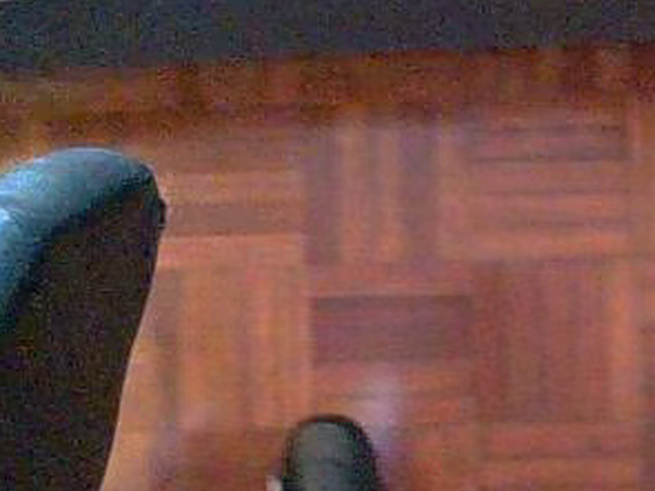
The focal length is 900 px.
Guess how far the surface at (447, 318) is from the lens. (in millimeters) Answer: 677 mm
Could you work out the distance between the surface at (32, 207) and the surface at (447, 318), in millimeters? Answer: 613 mm
Can you estimate how far the surface at (203, 265) is from the surface at (653, 214), in millimeters? Answer: 348 mm
How far from the surface at (247, 241) is the surface at (378, 187), in millimeters? Answer: 109 mm
